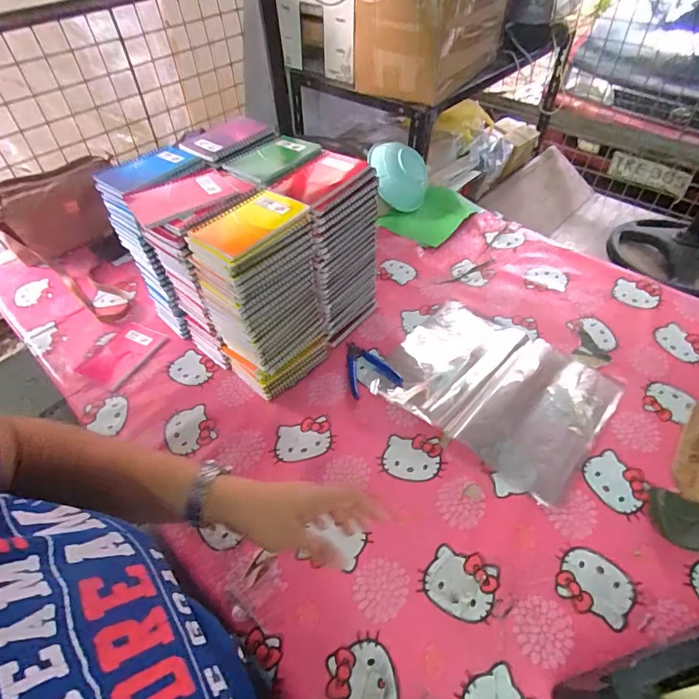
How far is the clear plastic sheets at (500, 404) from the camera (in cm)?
70.2
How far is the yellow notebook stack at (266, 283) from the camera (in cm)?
64.9
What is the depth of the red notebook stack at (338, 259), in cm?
71.3
